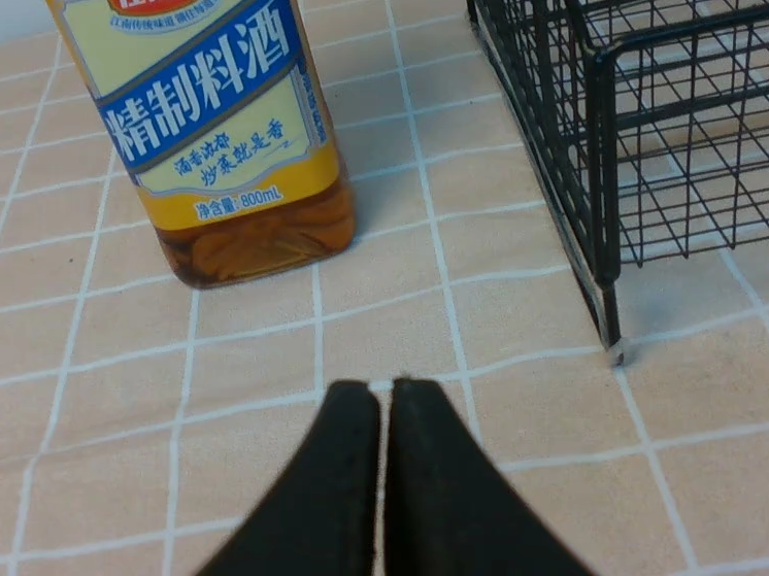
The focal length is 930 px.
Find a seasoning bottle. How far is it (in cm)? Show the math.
Location: (195, 40)
Edge pixels: (77, 66), (297, 4)
Size in pixels = sqrt((297 - 77)^2 + (66 - 4)^2) = 229 px
Physical size: about 7.8 cm
Depth = focal length * physical size / size in pixels = 930 * 7.8 / 229 = 31.7 cm
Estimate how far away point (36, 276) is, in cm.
41.8
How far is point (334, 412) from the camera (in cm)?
10.3
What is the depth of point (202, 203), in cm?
36.0
